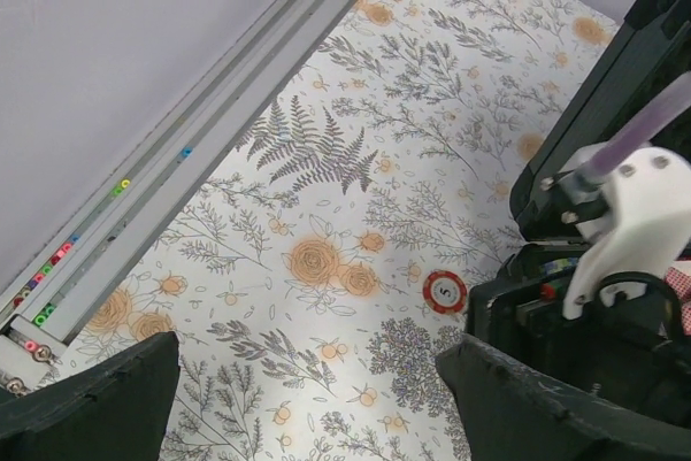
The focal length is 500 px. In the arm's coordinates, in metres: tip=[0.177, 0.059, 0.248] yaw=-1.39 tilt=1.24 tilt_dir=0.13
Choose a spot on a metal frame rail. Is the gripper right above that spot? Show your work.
Metal frame rail: pixel (176, 161)
Spot straight below the gripper: (269, 418)
Offset right in the image ~ -0.094 m
Offset up in the image ~ 0.230 m
Image right, in the arm's axes = (cos(yaw), sin(yaw)) = (cos(-1.39), sin(-1.39)) = (0.180, -0.984)
Image up, in the arm's axes = (-sin(yaw), cos(yaw)) = (0.984, 0.180)
Move = offset right * image right + offset up * image up = -0.094 * (0.180, -0.984) + 0.230 * (0.984, 0.180) = (0.209, 0.134) m
Goal = tip + move = (0.177, 0.059) + (0.209, 0.134) = (0.386, 0.193) m
Length of the move = sqrt(0.209**2 + 0.134**2) = 0.248 m
Lined up (within 0.02 m)? 0.248 >= 0.02, so no
